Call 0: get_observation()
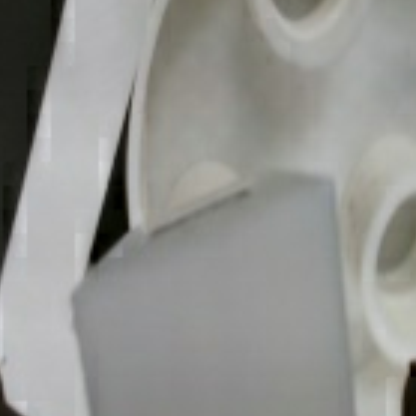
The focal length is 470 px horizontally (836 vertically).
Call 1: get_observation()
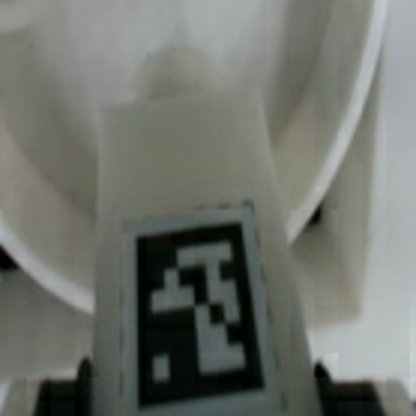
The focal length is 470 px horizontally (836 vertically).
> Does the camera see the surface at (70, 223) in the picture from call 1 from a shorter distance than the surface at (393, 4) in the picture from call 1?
no
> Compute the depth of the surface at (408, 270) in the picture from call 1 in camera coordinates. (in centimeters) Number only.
13.0
